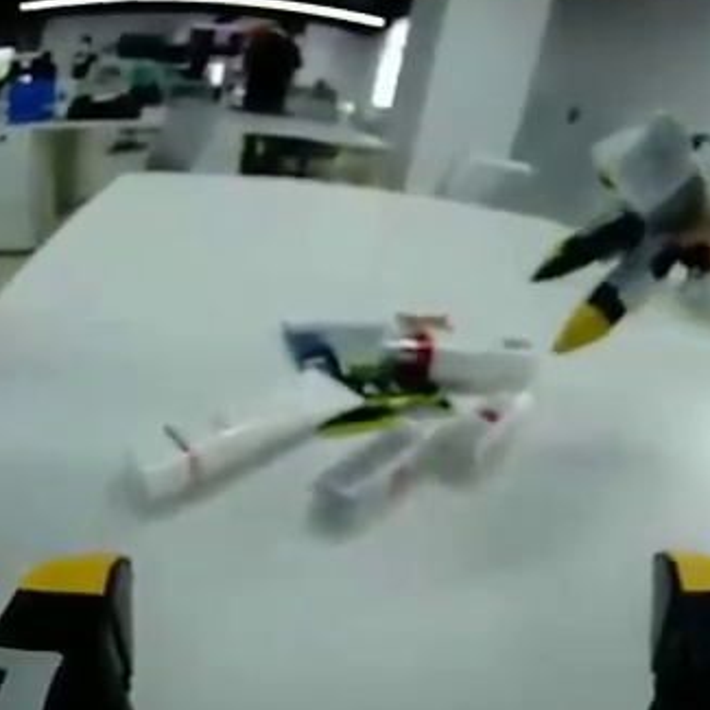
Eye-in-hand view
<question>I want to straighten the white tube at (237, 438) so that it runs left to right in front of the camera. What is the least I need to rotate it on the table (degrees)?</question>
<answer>47</answer>
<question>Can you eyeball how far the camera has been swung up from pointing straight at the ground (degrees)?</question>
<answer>59</answer>
